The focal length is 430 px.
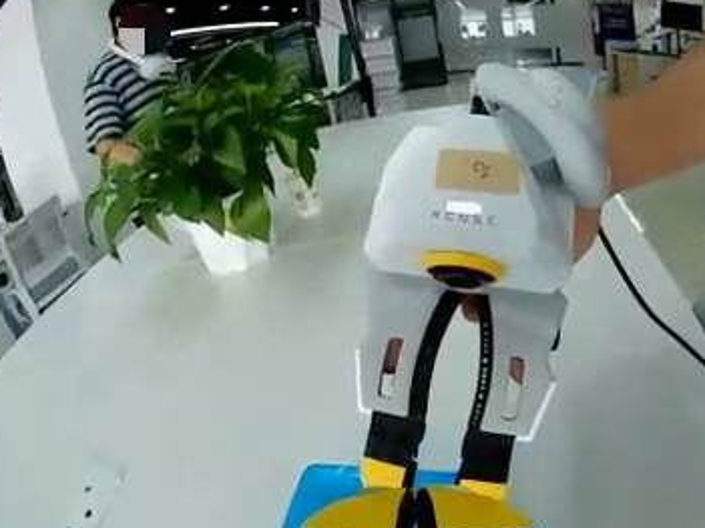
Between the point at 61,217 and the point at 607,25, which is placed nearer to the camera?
the point at 61,217

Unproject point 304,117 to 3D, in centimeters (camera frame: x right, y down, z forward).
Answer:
(-7.2, -20.7, 57.5)

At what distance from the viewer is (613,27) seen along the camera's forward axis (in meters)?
4.296

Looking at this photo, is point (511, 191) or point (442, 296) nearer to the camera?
point (511, 191)

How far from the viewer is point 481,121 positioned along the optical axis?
0.128 metres

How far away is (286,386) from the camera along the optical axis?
16.22 inches

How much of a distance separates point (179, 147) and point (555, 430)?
0.546 metres

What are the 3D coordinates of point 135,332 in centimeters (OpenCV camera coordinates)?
(-34.5, 9.9, 60.0)

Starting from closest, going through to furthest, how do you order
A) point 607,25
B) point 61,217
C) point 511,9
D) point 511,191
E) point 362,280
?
1. point 511,191
2. point 362,280
3. point 61,217
4. point 607,25
5. point 511,9

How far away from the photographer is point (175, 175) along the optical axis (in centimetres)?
54.3

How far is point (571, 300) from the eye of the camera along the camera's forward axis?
410 millimetres

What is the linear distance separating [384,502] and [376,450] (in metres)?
0.080

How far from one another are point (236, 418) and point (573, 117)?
0.385 meters

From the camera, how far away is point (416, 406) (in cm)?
17.4

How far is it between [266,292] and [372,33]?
20.728 ft

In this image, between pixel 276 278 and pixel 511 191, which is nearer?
pixel 511 191

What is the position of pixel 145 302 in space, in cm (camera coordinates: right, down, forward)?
(-36.8, 6.0, 68.6)

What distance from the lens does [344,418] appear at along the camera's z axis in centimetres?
35.6

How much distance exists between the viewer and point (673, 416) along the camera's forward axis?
24.8 cm

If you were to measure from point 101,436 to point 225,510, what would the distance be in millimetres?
221

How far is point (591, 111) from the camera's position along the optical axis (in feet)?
0.374

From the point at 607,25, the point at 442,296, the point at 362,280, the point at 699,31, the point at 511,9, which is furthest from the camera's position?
the point at 511,9

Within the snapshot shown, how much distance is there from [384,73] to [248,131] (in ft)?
20.194
